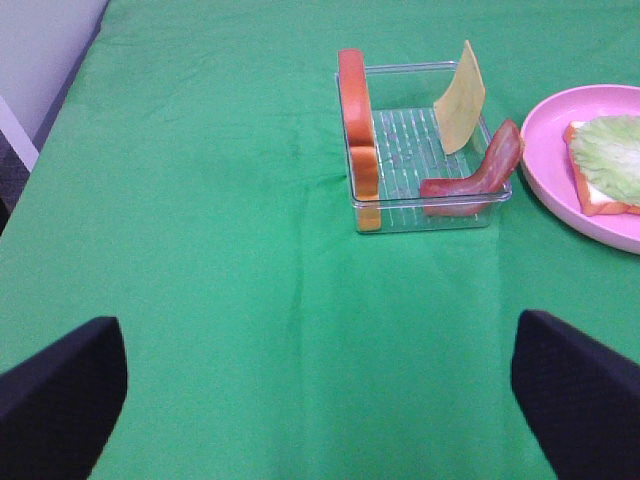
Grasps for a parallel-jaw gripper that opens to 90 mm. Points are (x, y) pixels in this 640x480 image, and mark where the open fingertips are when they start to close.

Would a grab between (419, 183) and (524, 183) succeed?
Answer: Yes

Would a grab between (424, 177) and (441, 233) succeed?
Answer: Yes

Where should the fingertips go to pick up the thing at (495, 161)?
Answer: [[417, 174], [421, 234]]

